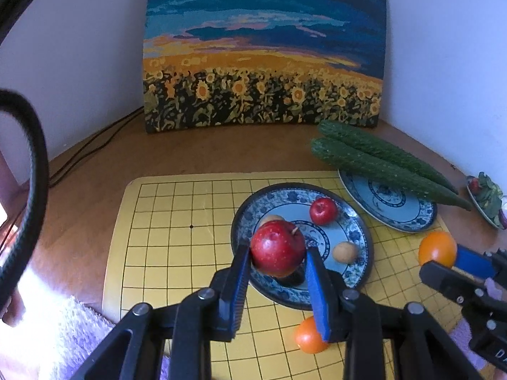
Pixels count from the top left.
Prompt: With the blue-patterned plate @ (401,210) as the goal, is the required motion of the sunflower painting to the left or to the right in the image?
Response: right

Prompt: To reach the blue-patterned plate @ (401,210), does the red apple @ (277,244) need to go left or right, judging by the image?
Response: right

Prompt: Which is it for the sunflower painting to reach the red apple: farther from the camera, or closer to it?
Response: closer

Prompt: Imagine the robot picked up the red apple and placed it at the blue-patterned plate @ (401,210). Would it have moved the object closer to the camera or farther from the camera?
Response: farther

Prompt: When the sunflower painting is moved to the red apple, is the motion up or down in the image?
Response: down

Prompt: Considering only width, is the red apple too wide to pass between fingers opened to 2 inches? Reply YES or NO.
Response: NO

